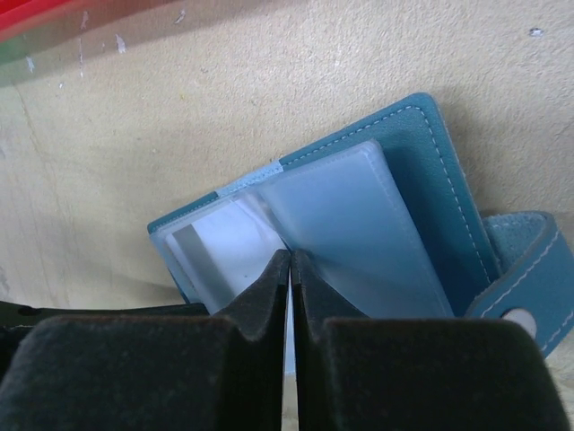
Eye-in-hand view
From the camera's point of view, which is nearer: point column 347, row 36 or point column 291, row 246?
Point column 347, row 36
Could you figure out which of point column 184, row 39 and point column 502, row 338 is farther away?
Point column 184, row 39
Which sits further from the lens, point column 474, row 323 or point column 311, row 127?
Point column 311, row 127
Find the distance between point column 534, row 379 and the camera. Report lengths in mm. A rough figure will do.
Approx. 31 mm
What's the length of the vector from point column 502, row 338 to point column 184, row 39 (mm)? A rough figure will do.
Approx. 145 mm
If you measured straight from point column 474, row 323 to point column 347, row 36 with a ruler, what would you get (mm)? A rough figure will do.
Approx. 101 mm
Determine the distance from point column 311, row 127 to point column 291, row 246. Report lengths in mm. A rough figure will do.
Approx. 48 mm
